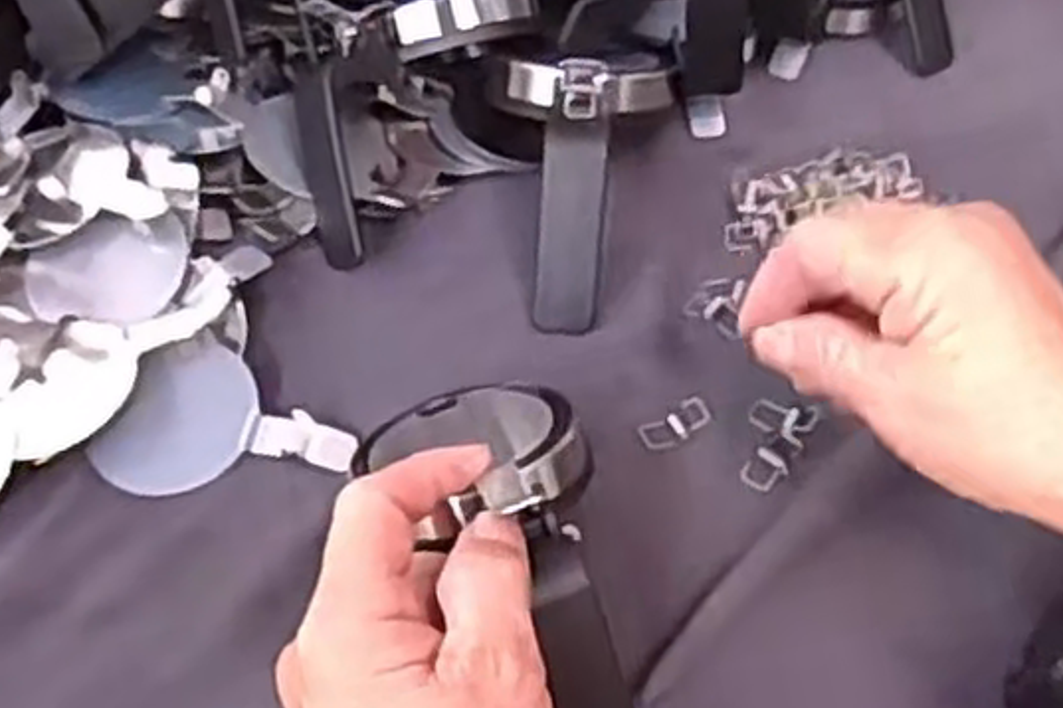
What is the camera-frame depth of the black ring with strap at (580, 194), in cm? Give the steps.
Opposite edges: (583, 56), (587, 333)
Actual size across the line of sight: about 10.1 cm
Size in pixels = sqrt((587 - 583)^2 + (333 - 56)^2) = 277 px
Focal length: about 1370 px
Depth = focal length * actual size / size in pixels = 1370 * 10.1 / 277 = 50.0 cm
